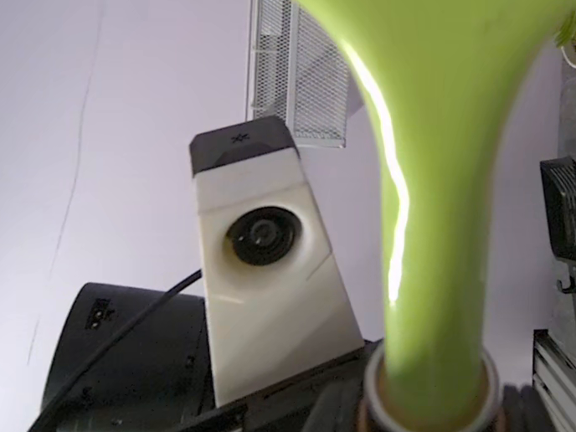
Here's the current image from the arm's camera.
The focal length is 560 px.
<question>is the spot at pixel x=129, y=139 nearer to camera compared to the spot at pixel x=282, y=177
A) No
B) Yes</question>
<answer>A</answer>
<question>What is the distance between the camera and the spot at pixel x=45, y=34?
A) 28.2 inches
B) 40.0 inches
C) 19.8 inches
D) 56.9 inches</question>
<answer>A</answer>
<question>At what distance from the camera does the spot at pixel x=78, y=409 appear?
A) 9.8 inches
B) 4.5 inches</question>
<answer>A</answer>
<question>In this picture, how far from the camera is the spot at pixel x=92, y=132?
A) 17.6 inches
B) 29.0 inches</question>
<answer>B</answer>
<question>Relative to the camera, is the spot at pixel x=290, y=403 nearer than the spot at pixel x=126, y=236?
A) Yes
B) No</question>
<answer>A</answer>
